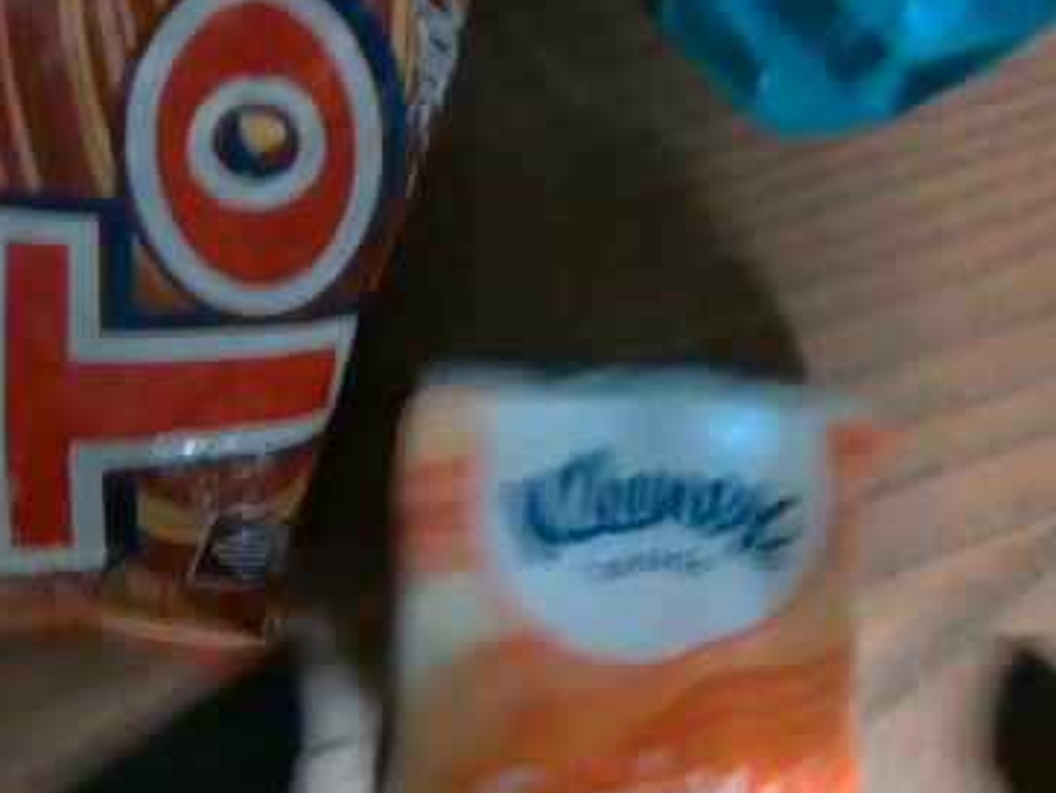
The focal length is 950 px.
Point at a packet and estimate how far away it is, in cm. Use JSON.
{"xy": [622, 651], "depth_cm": 8.5}
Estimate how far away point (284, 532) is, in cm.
8.9
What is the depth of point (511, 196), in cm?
11.1
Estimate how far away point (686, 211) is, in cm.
11.7
